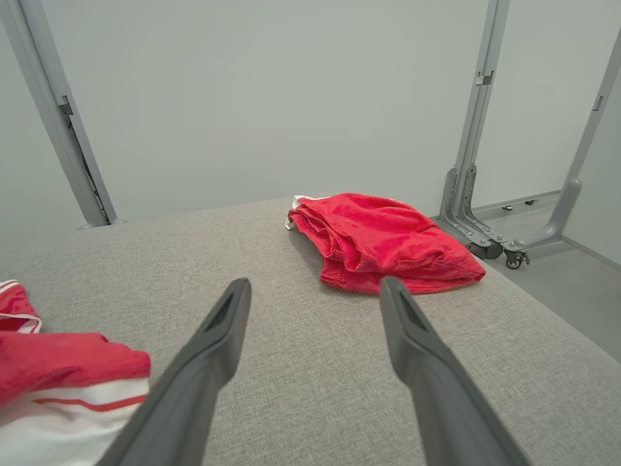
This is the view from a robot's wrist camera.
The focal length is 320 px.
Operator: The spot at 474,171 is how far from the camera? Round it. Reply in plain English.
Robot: Close to 104cm.
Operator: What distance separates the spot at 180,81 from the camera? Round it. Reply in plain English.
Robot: Looks like 68cm.
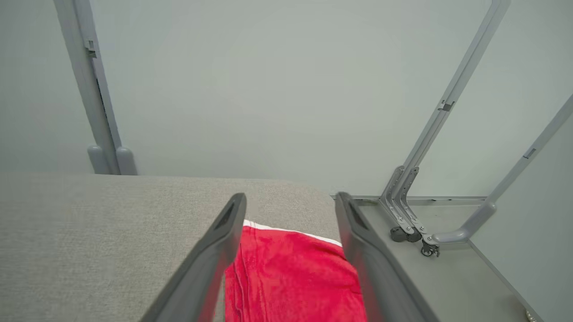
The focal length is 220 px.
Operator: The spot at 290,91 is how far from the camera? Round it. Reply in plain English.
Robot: Close to 62cm.
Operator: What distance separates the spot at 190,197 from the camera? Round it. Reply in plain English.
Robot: Looks like 33cm.
